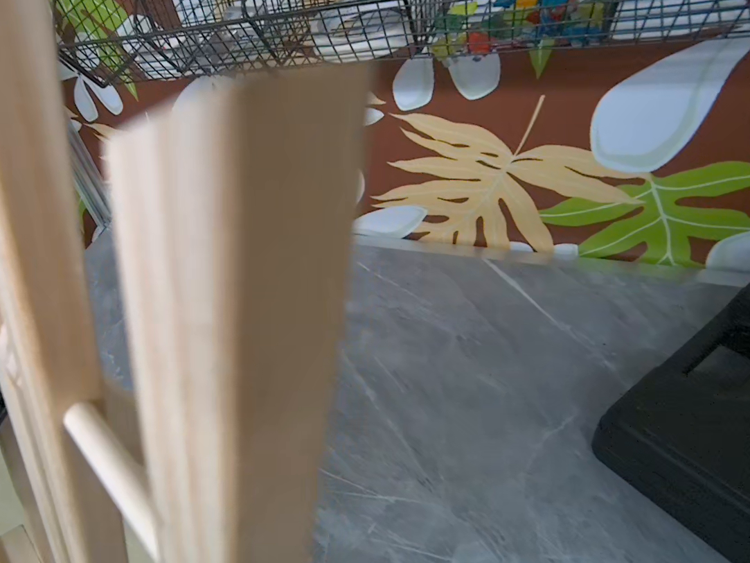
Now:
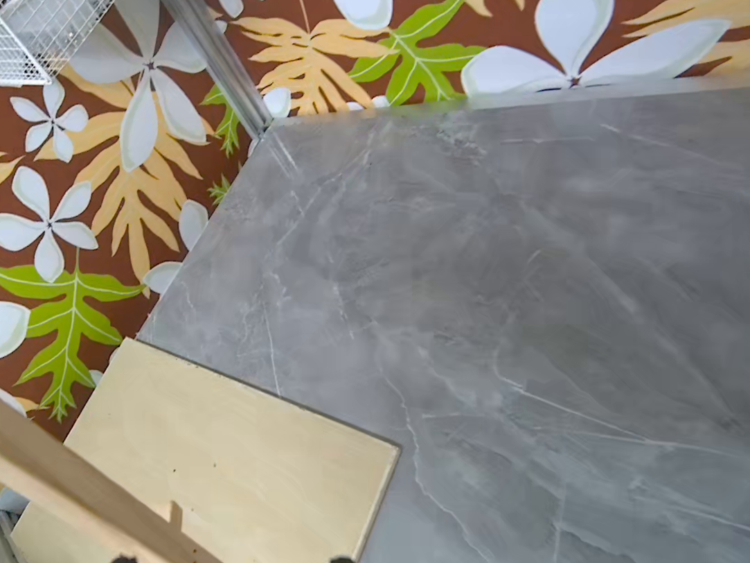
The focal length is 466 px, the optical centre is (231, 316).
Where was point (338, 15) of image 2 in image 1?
hidden
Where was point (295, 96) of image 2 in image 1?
hidden
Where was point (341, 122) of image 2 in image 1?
hidden
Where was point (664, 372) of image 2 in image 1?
[389, 445]
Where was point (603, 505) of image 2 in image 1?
[351, 548]
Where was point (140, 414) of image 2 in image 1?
out of view
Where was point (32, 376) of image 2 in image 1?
out of view
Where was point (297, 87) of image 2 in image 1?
hidden
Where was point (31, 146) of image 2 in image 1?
out of view
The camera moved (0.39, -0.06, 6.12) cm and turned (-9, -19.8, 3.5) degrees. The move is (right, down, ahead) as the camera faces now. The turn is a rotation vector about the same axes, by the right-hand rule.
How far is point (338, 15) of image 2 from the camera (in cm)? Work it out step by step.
In image 1: hidden, so can't triangulate
Estimated depth ≈ 59.4 cm
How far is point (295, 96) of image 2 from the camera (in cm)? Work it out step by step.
In image 1: hidden, so can't triangulate
Estimated depth ≈ 76.3 cm
